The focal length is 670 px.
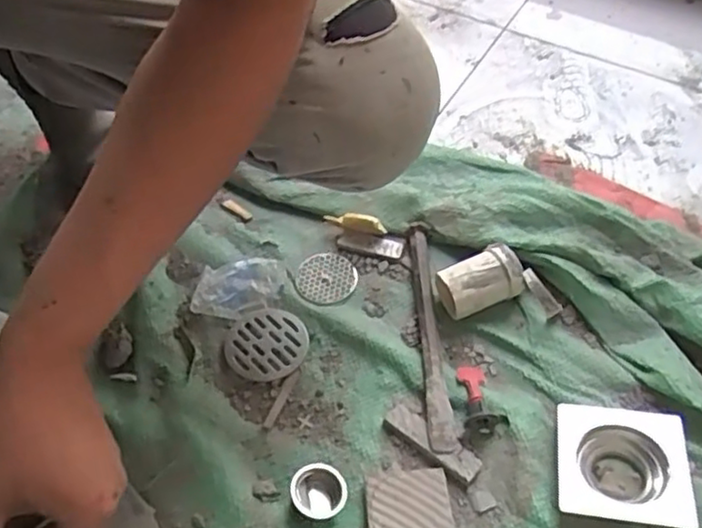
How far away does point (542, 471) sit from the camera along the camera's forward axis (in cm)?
56.8

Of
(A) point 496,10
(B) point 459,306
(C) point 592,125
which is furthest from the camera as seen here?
(A) point 496,10

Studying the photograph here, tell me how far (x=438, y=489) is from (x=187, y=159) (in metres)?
0.348

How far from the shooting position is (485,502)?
56.4 centimetres

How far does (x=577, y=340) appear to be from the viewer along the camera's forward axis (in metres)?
0.642

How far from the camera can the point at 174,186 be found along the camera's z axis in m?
0.394

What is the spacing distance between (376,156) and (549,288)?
0.271m

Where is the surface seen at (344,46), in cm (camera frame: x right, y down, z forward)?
(-0.5, -15.1, 47.0)

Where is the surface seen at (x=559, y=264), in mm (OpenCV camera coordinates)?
(205, 0, 661)

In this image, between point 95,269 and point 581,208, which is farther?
point 581,208

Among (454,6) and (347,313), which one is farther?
(454,6)

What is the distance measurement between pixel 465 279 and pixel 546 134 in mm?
280

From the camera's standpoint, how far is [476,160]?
77.3cm

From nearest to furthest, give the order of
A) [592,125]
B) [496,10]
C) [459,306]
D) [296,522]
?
[296,522]
[459,306]
[592,125]
[496,10]

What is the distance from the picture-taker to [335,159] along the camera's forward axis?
49.0cm

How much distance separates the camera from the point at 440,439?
0.582 m

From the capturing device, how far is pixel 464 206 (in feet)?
2.339

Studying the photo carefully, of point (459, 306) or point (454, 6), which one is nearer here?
point (459, 306)

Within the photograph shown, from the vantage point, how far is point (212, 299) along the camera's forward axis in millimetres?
693

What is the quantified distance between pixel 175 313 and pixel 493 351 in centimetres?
32.0

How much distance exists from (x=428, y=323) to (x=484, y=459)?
0.134 m

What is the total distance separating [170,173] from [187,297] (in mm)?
330

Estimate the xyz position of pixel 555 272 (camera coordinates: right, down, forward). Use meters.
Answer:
(0.200, 0.008, 0.660)
